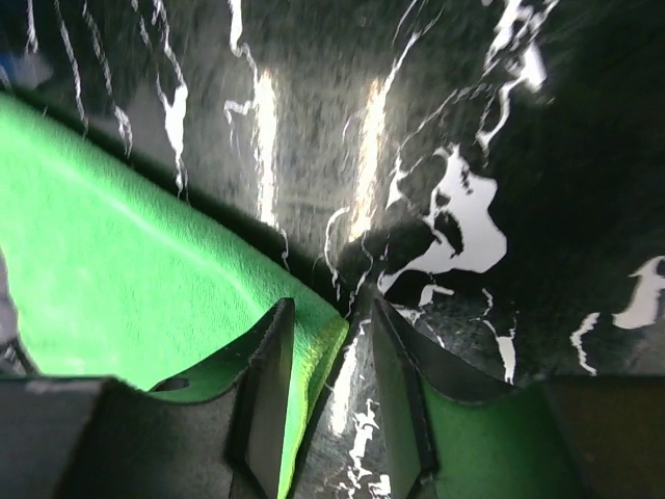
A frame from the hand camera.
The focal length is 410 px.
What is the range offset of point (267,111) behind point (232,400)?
80 millimeters, approximately.
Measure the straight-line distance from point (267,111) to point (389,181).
52 millimeters
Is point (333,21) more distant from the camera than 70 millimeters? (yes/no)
yes
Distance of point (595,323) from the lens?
It's roughly 116 millimeters from the lens.
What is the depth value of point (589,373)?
123 millimeters.
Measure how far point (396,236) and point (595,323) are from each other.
Close to 64 millimeters.
